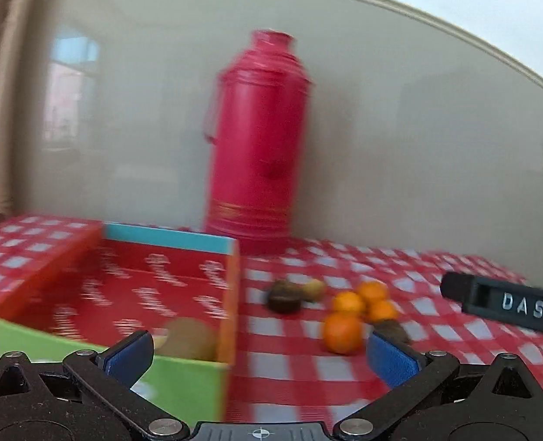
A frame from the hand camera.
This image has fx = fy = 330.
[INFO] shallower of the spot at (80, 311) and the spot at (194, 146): The spot at (80, 311)
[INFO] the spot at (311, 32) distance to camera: 0.571 m
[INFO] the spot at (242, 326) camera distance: 0.303 m
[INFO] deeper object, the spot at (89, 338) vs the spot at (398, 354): The spot at (89, 338)
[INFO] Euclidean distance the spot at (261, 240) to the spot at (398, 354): 0.391 m
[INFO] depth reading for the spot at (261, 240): 0.491 m
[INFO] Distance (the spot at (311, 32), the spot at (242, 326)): 0.561 m
